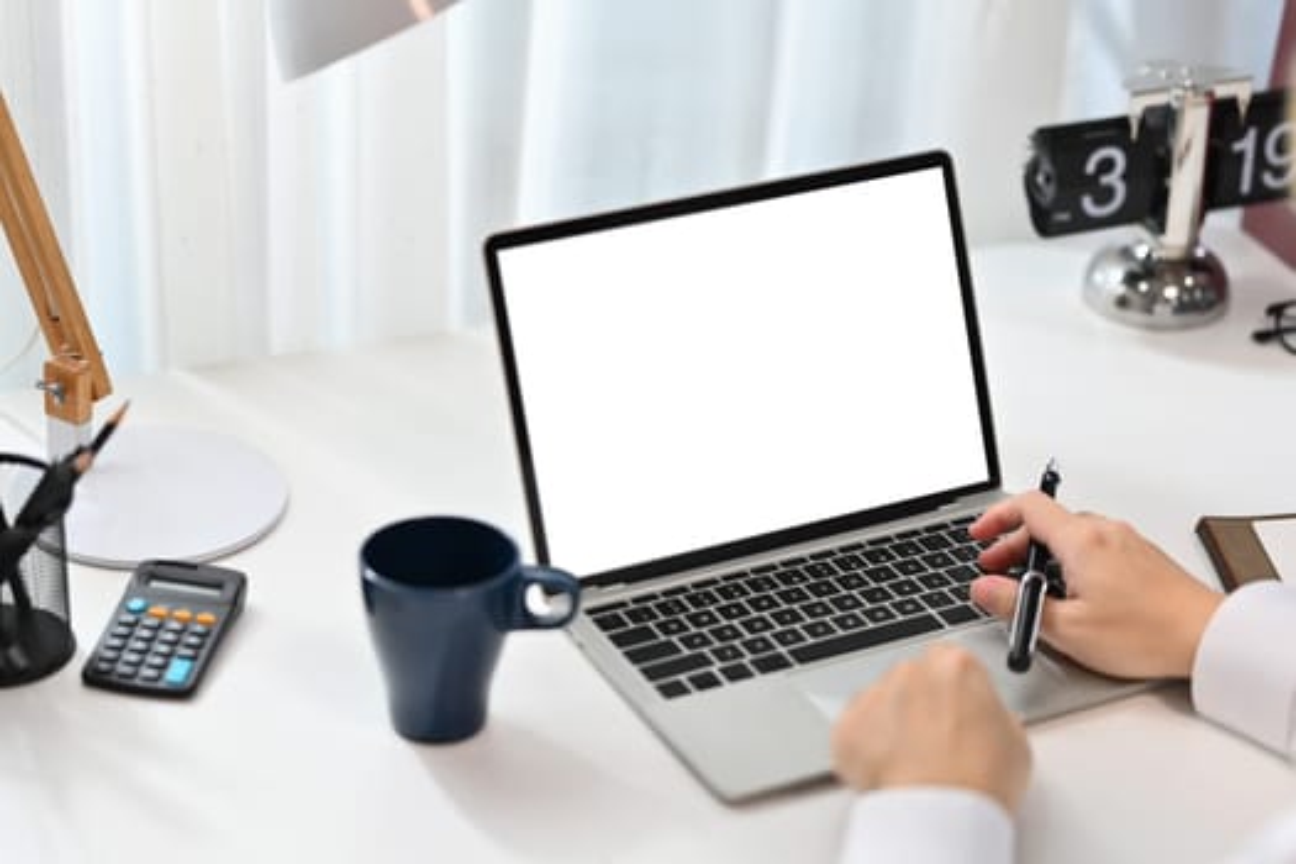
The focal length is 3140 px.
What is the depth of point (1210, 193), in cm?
216.3
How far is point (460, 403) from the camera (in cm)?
200.0
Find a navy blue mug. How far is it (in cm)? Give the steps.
Location: (450, 618)
Endpoints: (418, 739), (472, 519)
Size in pixels = sqrt((472 - 418)^2 + (739 - 519)^2) = 227 px
Real size ≈ 11.8 cm
Distance from the camera = focal length * real size / size in pixels = 3140 * 11.8 / 227 = 163.2 cm
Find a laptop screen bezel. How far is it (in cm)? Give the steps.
Location: (702, 206)
Endpoints: (509, 408), (973, 319)
Size in pixels = sqrt((973 - 509)^2 + (408 - 319)^2) = 472 px
Real size ≈ 26.4 cm
Distance from the camera = focal length * real size / size in pixels = 3140 * 26.4 / 472 = 175.6 cm
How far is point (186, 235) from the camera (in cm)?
204.3
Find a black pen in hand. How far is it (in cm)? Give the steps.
Location: (1030, 591)
Endpoints: (1018, 670), (1052, 460)
Size in pixels = sqrt((1052 - 1018)^2 + (670 - 460)^2) = 213 px
Real size ≈ 11.7 cm
Distance from the camera = focal length * real size / size in pixels = 3140 * 11.7 / 213 = 172.5 cm
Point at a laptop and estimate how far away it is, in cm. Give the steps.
Location: (764, 455)
Endpoints: (704, 198), (828, 771)
Size in pixels = sqrt((828 - 704)^2 + (771 - 198)^2) = 586 px
Real size ≈ 33.3 cm
Distance from the camera = focal length * real size / size in pixels = 3140 * 33.3 / 586 = 178.4 cm
